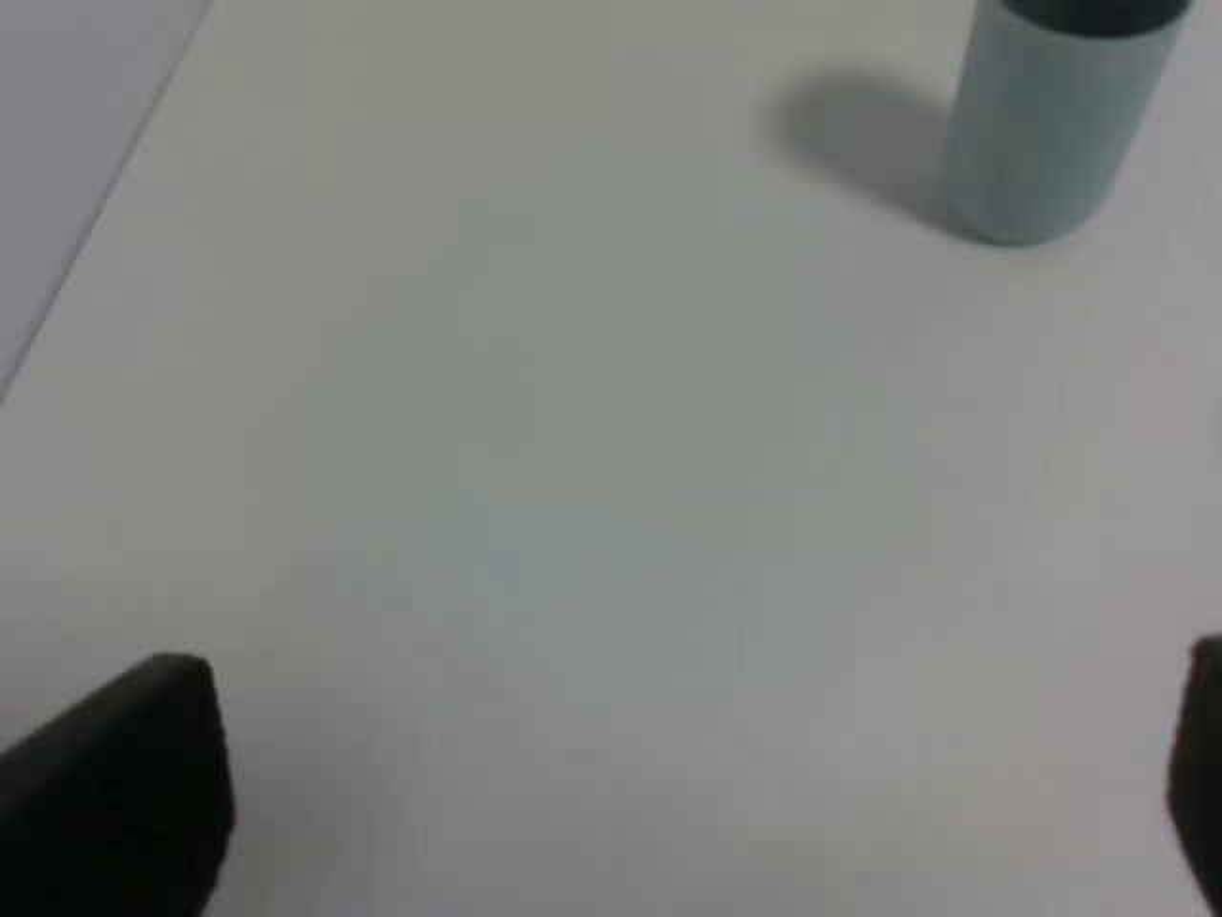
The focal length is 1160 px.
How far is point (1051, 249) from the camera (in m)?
0.428
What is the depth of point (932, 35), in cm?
50.6
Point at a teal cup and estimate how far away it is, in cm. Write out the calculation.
Pixel: (1049, 115)
Edge pixels: (958, 90), (1136, 132)
Size in the image = sqrt((1136 - 958)^2 + (132 - 90)^2) = 183 px
Real size ≈ 5.9 cm
Distance = focal length * real size / size in the image = 1160 * 5.9 / 183 = 37.4 cm
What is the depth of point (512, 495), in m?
0.378
